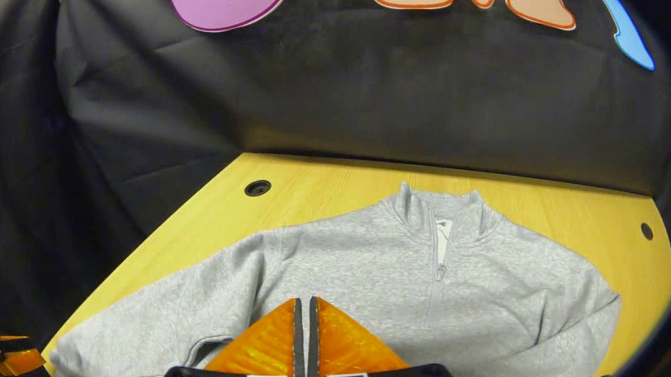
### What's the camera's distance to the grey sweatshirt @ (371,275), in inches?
~12.2 in

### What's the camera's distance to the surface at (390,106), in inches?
~16.6 in

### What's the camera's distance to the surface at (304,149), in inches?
~21.5 in

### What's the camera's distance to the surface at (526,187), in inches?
~16.5 in

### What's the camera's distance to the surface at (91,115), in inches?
~16.0 in

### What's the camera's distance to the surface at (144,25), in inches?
~13.3 in

